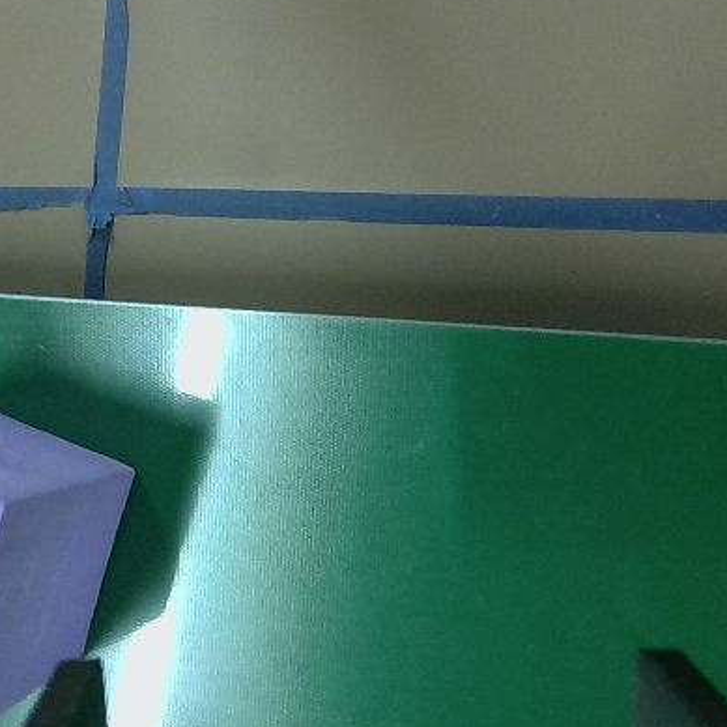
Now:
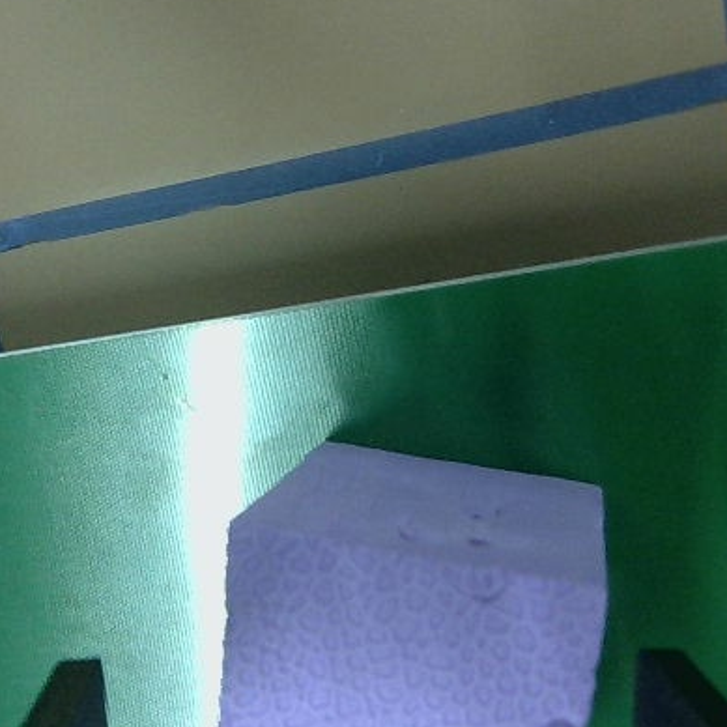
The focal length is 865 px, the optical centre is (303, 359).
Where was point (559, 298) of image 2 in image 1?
[654, 367]
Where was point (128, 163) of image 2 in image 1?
[264, 163]
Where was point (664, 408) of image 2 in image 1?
[723, 481]
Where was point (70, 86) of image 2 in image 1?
[227, 83]
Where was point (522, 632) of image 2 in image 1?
moved
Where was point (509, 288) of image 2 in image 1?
[611, 349]
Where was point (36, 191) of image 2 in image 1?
[173, 168]
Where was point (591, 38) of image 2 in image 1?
[709, 152]
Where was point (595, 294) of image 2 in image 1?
[685, 370]
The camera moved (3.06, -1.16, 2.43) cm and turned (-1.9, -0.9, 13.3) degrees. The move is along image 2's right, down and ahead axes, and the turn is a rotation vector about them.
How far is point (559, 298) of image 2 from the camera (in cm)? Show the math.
In image 1: (654, 367)
Lens distortion: small
Without the rotation = (654, 367) rotated by (1.9, 0.9, -13.3) degrees = (659, 255)
Shift in x = 659 - 559 = 100 px
Pixels from centre = 659 - 303 = 356 px
Depth = (focal length × move right - pixels from centre × move ahead) / shift = (865 × 3.06 - 356 × 2.43) / 100 = (2646.9 - 865.08) / 100 = 1781.82 / 100 = 17.8 cm
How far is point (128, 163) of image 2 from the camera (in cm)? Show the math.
In image 1: (264, 163)
Lens distortion: small
Without the rotation = (264, 163) rotated by (1.9, 0.9, -13.3) degrees = (230, 146)
Shift in x = 230 - 128 = 102 px
Pixels from centre = 230 - 303 = -73 px
Depth = (focal length × move right - pixels from centre × move ahead) / shift = (865 × 3.06 - (-73) × 2.43) / 102 = (2646.9 - (-177.39)) / 102 = 2824.29 / 102 = 27.7 cm
